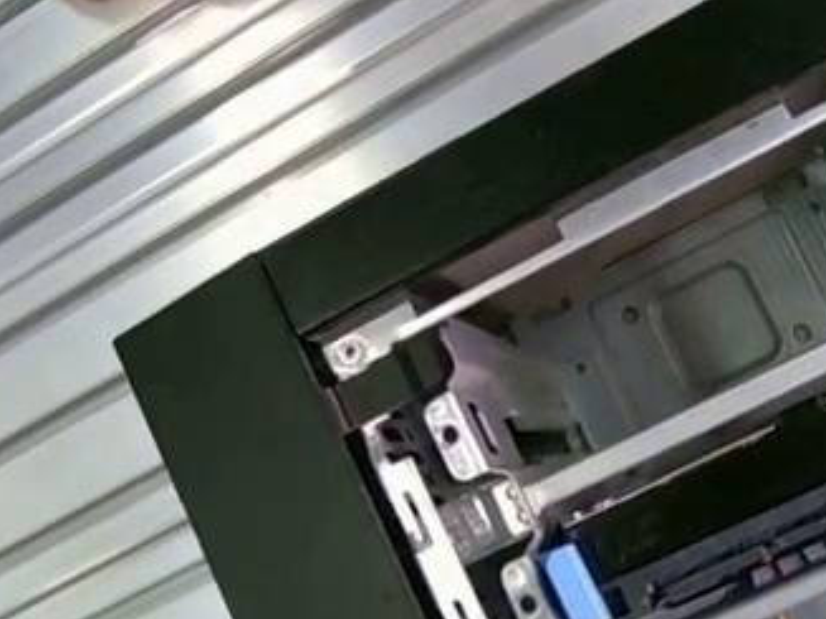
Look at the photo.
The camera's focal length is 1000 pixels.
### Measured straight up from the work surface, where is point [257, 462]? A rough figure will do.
Its height is 174 mm.

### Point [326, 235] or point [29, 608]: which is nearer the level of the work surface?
It's point [29, 608].

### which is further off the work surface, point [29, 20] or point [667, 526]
It's point [667, 526].

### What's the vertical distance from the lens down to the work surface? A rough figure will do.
It's 349 mm up.

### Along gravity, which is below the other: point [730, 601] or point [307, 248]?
It's point [730, 601].

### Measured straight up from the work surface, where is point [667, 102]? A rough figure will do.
Its height is 175 mm.

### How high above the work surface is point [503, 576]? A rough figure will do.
It's 154 mm up.

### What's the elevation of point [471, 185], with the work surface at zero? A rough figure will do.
Its height is 175 mm.

